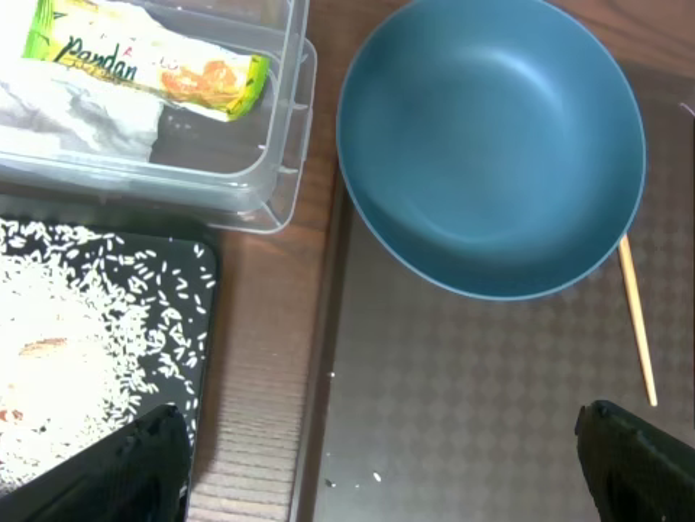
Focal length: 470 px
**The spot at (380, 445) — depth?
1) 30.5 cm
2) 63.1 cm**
1

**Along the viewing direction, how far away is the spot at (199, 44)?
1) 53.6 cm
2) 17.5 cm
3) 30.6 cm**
3

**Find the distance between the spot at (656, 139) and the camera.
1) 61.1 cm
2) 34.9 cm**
2

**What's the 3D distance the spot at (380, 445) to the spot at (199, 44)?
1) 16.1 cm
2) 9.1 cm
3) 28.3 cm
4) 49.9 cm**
3

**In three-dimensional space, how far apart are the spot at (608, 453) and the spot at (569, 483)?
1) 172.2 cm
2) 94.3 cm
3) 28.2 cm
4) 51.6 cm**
3

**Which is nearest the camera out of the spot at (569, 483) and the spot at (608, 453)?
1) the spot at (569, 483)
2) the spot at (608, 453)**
2

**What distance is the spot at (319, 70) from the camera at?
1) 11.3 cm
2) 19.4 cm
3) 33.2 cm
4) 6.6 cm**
3

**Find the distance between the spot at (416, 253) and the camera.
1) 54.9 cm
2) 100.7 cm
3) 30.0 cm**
3

